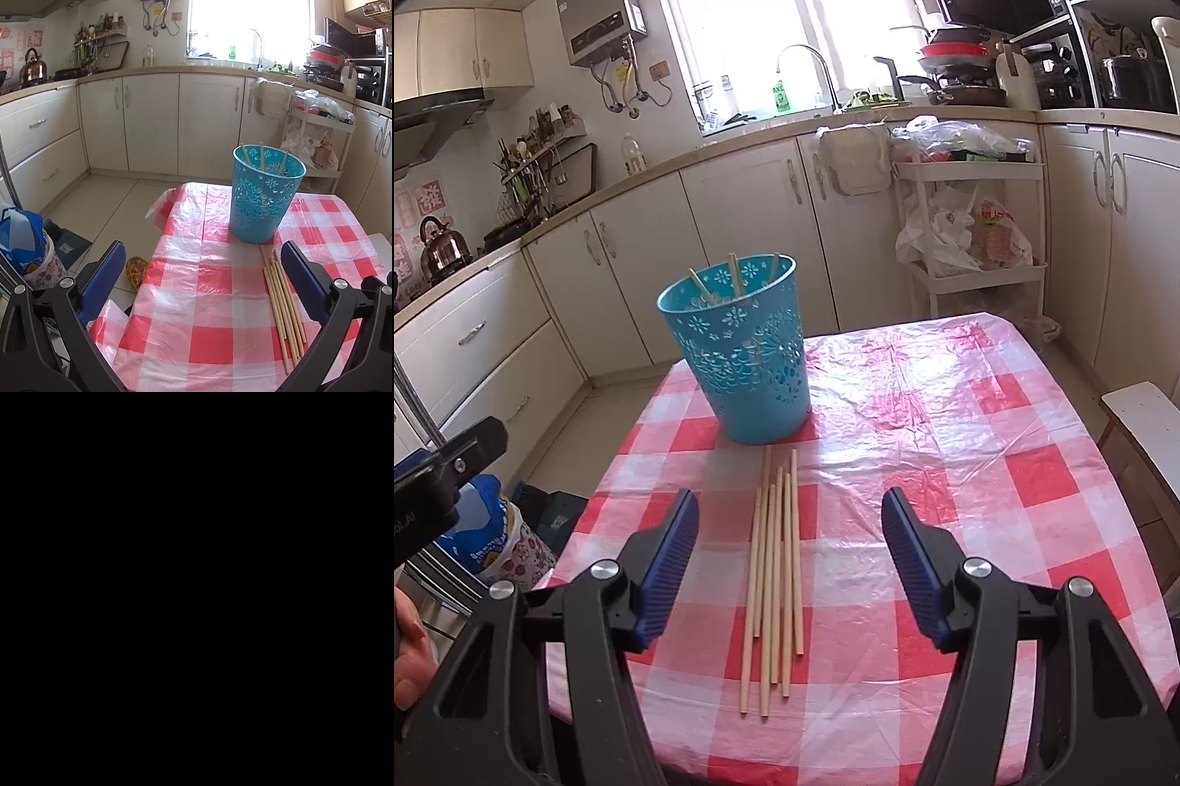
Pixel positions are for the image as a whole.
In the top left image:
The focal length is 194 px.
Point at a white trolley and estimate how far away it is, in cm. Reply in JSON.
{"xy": [316, 135], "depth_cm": 80.6}
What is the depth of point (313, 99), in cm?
71.7
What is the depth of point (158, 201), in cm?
57.2
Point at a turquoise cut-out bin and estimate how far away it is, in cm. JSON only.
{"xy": [263, 197], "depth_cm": 29.0}
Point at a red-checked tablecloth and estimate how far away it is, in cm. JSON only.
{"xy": [203, 298], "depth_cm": 25.2}
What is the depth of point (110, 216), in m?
1.011
